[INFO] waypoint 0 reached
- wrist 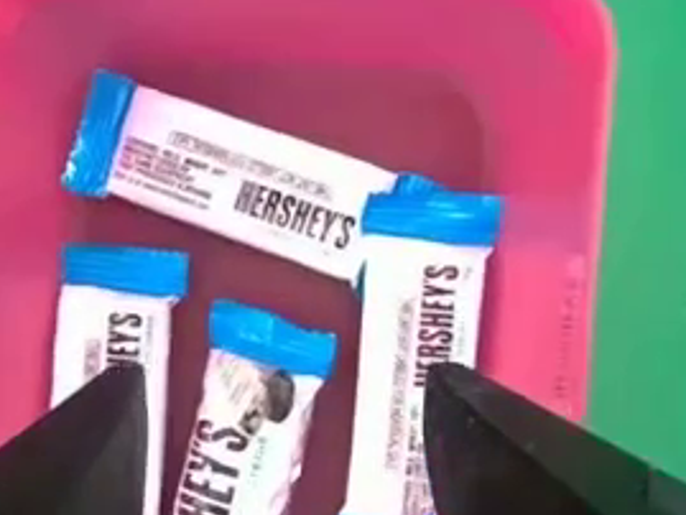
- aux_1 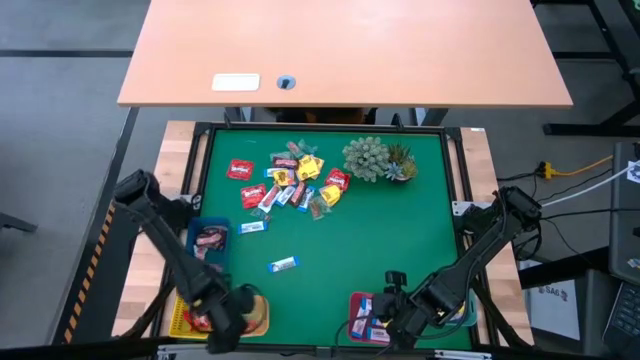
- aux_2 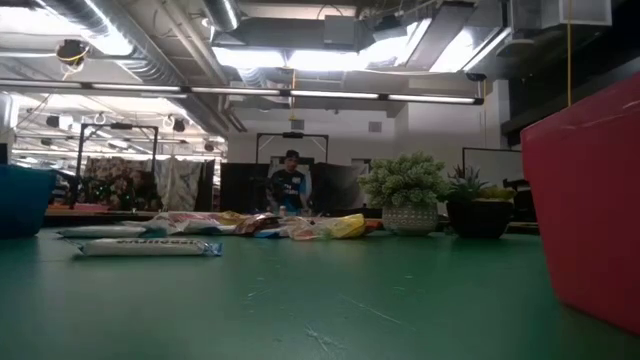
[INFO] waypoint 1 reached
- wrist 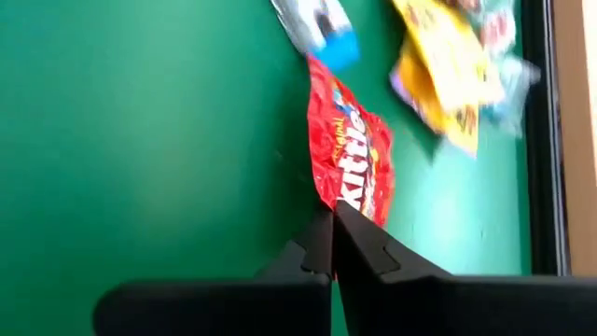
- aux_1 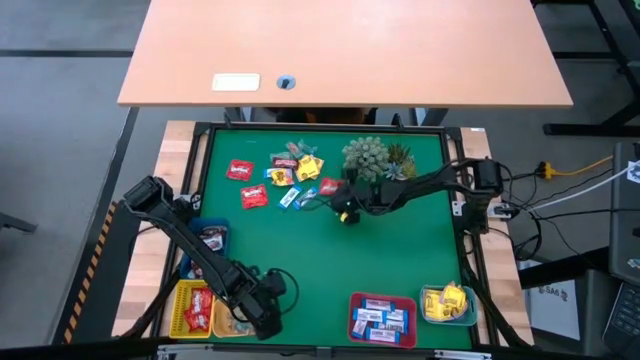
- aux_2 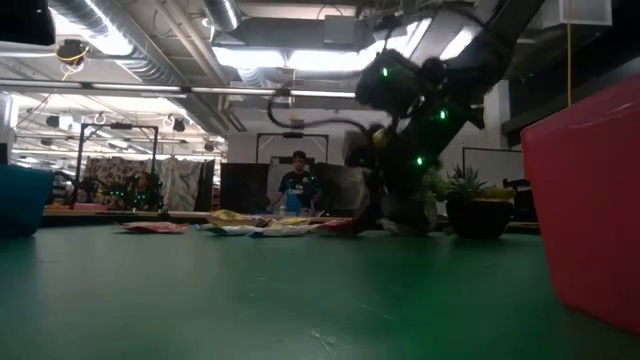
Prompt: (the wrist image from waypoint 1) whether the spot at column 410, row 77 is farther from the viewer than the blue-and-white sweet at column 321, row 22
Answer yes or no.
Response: Yes.

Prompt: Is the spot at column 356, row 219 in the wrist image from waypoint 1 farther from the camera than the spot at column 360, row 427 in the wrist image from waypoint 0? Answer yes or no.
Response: No.

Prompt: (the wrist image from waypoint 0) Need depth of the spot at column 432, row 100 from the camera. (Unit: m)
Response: 0.217

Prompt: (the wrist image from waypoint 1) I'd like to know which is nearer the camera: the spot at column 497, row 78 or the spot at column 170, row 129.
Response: spot at column 170, row 129

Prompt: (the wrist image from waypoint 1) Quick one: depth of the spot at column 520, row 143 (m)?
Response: 0.267

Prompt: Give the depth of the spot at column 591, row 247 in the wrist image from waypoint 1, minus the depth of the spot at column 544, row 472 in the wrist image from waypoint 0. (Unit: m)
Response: 0.226

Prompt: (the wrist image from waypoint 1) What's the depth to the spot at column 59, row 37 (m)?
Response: 0.081

